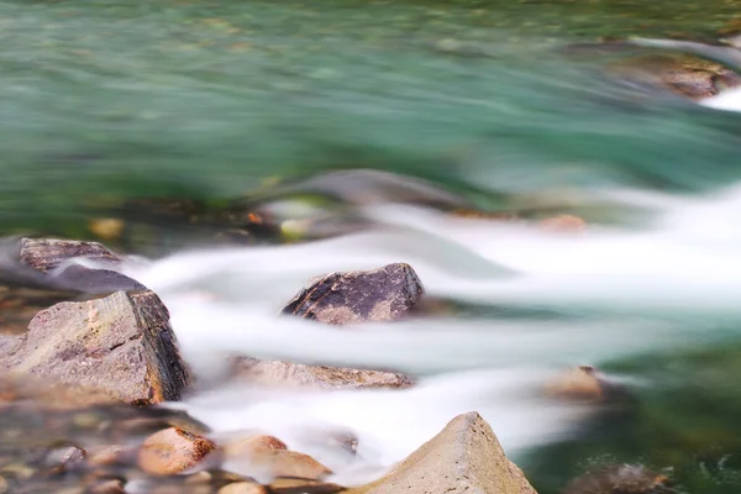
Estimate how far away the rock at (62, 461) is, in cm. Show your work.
Edges: (46, 465), (85, 451)
True span ≈ 13.7 cm
Apparent span = √((85 − 46)² + (465 − 451)²) = 41 px
Focal length ≈ 1040 px
Distance from the camera = focal length × true span / apparent span = 1040 × 13.7 / 41 = 347.5 cm
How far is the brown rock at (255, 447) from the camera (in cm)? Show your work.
Edges: (223, 450), (283, 442)
True span ≈ 20.4 cm
Apparent span = √((283 − 223)² + (450 − 442)²) = 61 px
Distance from the camera = focal length × true span / apparent span = 1040 × 20.4 / 61 = 347.8 cm
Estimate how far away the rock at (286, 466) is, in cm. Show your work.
Edges: (246, 463), (328, 467)
True span ≈ 26.8 cm
Apparent span = √((328 − 246)² + (467 − 463)²) = 82 px
Distance from the camera = focal length × true span / apparent span = 1040 × 26.8 / 82 = 339.9 cm
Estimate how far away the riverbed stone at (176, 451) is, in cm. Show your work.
Edges: (141, 469), (205, 437)
True span ≈ 23.5 cm
Apparent span = √((205 − 141)² + (469 − 437)²) = 72 px
Distance from the camera = focal length × true span / apparent span = 1040 × 23.5 / 72 = 339.4 cm
